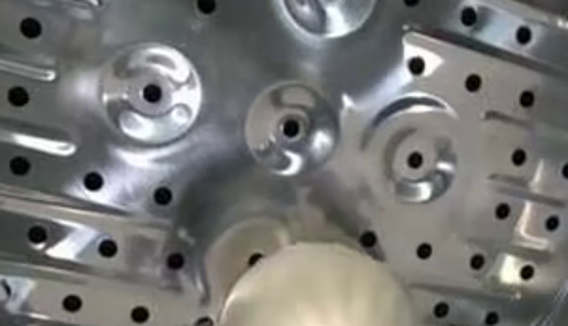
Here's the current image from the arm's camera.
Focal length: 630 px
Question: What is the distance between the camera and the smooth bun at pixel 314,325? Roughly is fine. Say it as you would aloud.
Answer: Twenty-three centimetres

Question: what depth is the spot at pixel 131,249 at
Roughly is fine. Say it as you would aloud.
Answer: Twenty-three centimetres

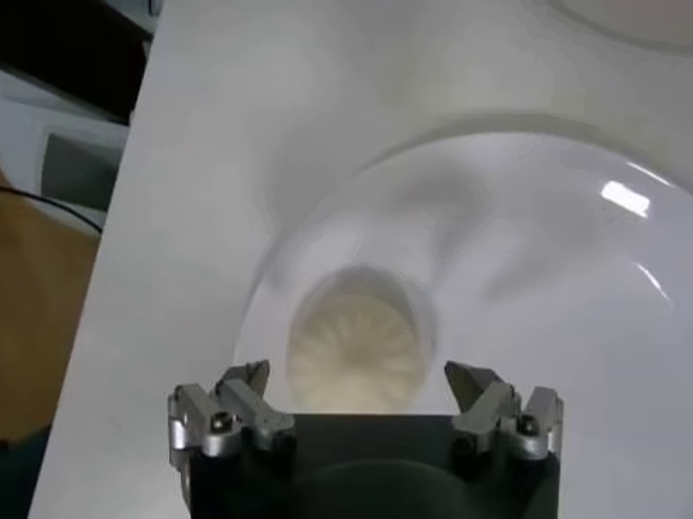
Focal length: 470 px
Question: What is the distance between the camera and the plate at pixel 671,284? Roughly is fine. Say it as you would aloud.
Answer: Twenty-seven centimetres

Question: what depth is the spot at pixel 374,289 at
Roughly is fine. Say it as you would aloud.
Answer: Twenty-eight centimetres

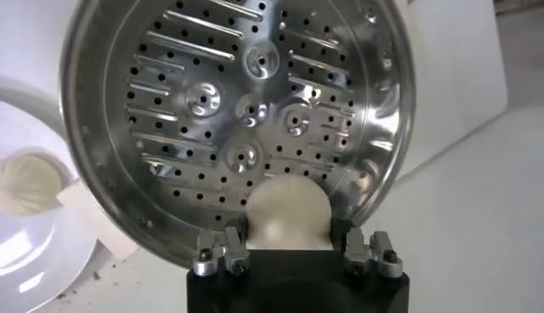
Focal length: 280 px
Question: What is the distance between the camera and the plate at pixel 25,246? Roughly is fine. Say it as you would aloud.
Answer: Thirty-nine centimetres

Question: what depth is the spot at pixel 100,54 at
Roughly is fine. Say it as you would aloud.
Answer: Twenty-three centimetres

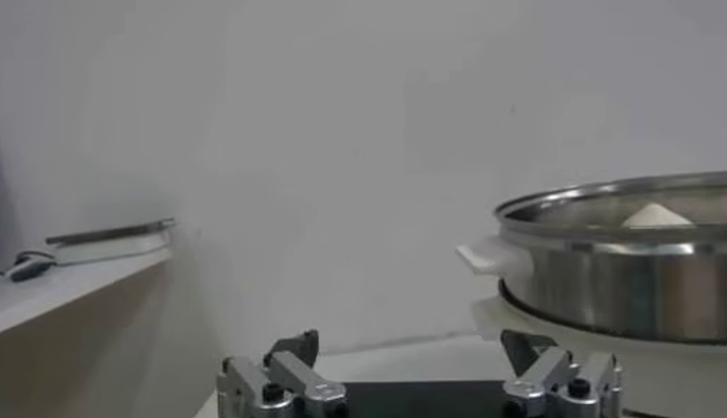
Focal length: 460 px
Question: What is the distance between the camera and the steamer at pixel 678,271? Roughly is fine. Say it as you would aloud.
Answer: Twenty-seven centimetres

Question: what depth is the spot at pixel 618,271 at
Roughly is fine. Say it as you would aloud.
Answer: Twenty-nine centimetres

